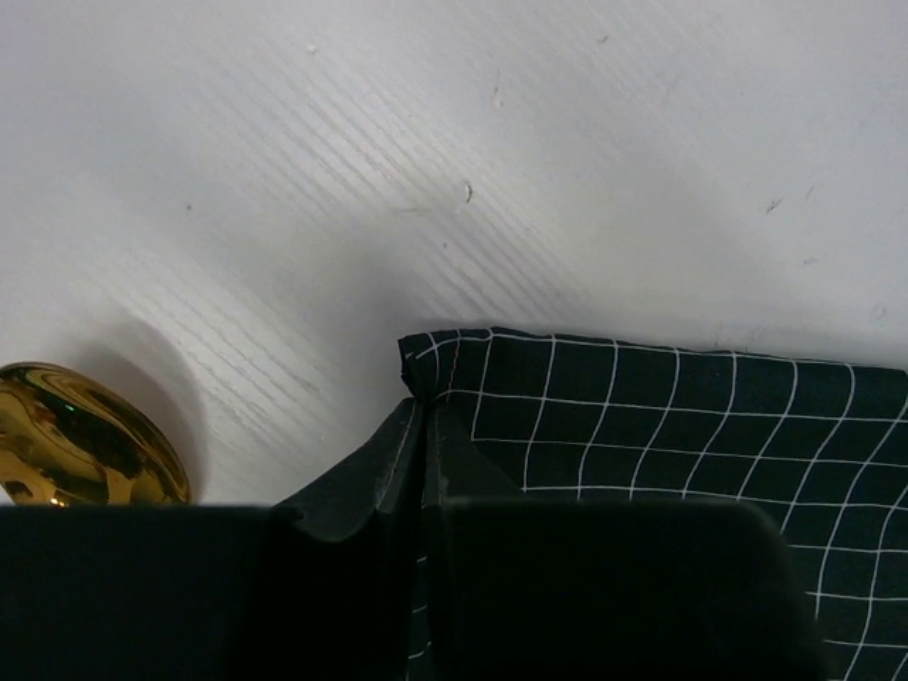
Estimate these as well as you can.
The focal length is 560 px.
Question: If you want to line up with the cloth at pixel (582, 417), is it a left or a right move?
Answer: Right for the cloth at pixel (582, 417).

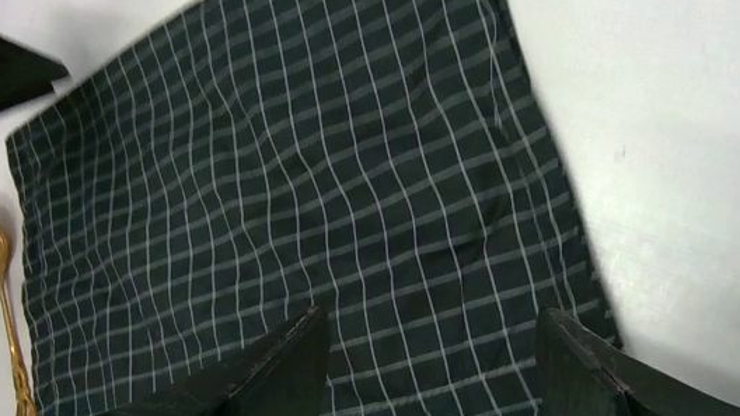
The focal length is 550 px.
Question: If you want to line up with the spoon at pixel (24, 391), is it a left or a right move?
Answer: Left for the spoon at pixel (24, 391).

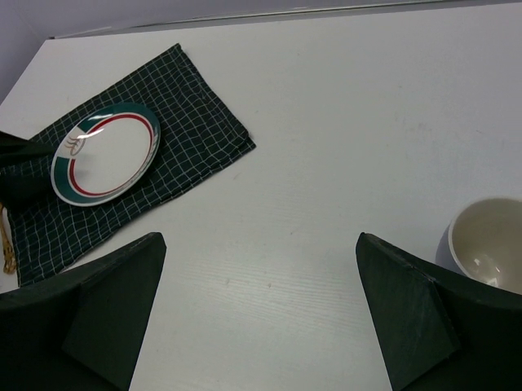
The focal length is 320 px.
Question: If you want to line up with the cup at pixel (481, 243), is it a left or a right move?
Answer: Right for the cup at pixel (481, 243).

